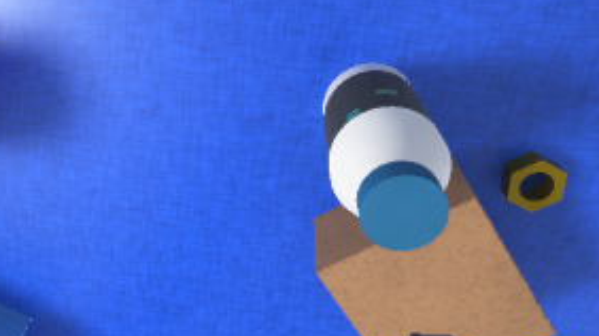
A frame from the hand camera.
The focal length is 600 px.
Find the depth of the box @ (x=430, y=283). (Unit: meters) 0.310
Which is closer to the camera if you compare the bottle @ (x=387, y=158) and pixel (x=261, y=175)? bottle @ (x=387, y=158)
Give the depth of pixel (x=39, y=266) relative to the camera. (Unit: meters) 0.377
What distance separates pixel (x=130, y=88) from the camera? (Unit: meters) 0.330
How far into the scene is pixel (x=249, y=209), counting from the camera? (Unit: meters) 0.360
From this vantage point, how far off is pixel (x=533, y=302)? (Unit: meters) 0.314
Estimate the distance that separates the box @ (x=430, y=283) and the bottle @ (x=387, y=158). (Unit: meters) 0.102
